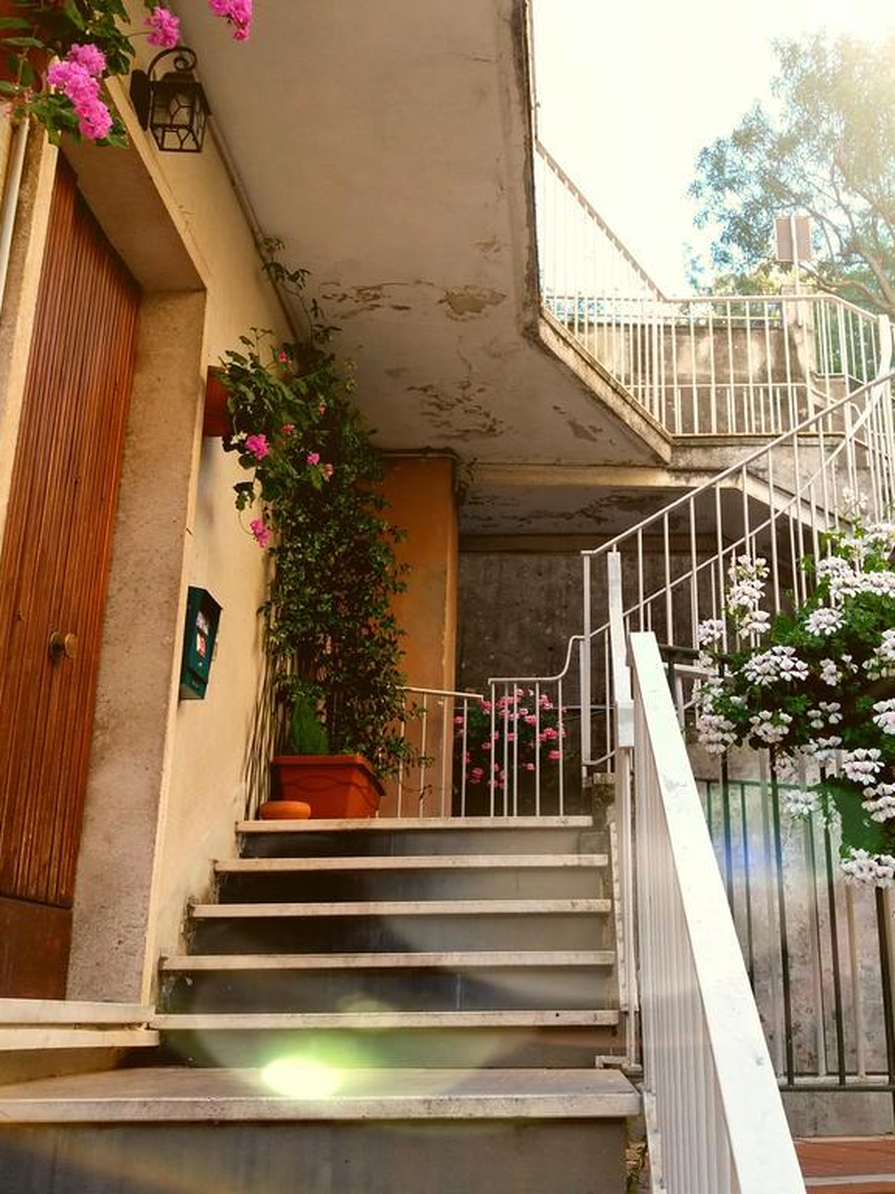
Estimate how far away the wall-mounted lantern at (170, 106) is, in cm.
348.4
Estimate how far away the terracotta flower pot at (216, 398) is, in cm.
395.1
